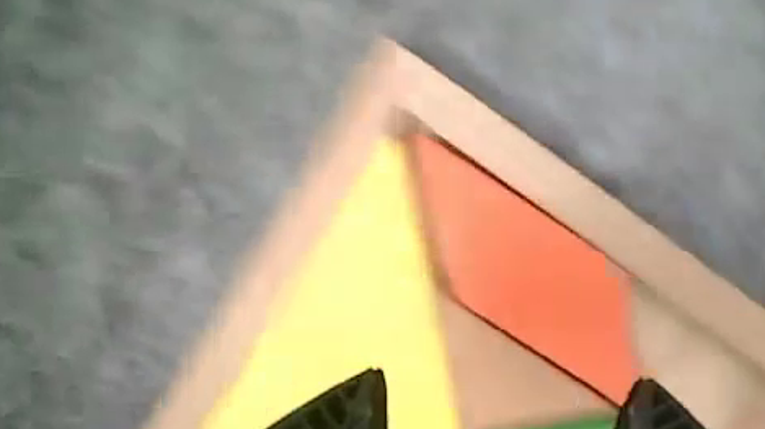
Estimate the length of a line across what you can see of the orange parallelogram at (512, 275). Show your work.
True size ≈ 2.6 cm
Opposite edges: (484, 318), (552, 219)
Size in pixels = sqrt((552 - 484)^2 + (318 - 219)^2) = 120 px
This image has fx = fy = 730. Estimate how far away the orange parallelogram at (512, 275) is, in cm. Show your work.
Distance from the camera = focal length * true size / size in pixels = 730 * 2.6 / 120 = 15.8 cm
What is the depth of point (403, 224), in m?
0.15
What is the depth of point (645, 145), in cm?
15.8
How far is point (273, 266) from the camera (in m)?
0.15
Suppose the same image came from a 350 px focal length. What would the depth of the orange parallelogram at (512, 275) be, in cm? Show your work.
Distance from the camera = focal length * true size / size in pixels = 350 * 2.6 / 120 = 7.6 cm
